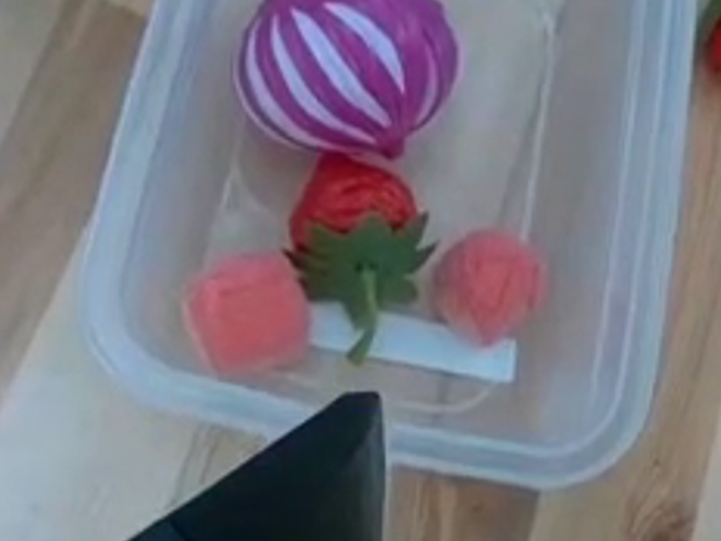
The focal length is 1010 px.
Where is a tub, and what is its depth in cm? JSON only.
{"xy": [399, 107], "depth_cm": 23.4}
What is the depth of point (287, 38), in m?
0.223
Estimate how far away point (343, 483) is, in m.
0.085
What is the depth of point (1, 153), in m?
0.249
